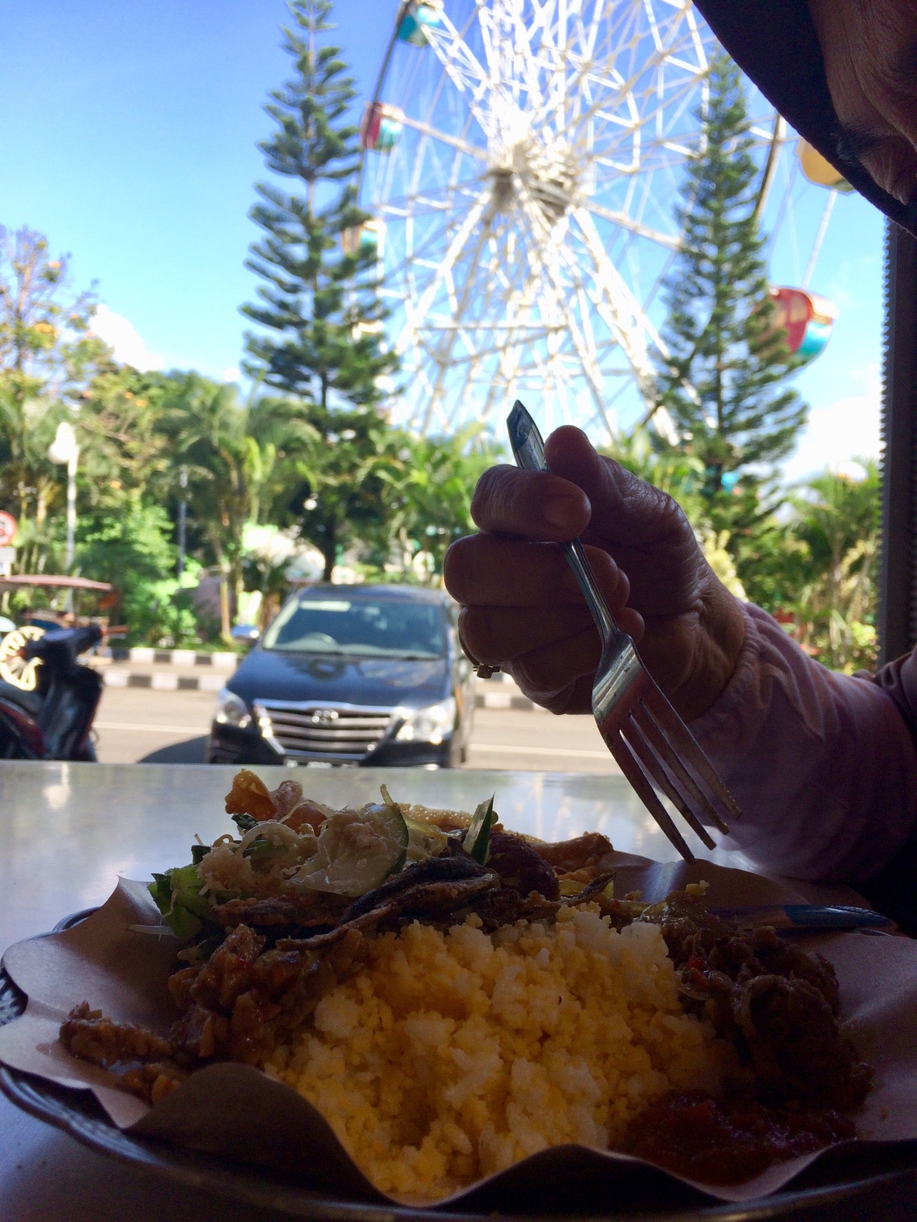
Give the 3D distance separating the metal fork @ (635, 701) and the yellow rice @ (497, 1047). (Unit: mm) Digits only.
135
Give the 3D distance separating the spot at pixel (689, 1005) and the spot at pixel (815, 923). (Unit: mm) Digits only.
74
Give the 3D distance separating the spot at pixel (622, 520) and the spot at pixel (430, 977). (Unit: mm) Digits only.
255
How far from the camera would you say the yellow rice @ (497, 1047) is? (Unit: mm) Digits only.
348
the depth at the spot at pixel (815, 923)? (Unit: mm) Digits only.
438
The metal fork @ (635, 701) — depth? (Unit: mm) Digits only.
440
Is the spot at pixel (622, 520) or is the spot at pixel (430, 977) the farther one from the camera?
spot at pixel (622, 520)
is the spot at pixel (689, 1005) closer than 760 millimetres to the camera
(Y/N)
Y
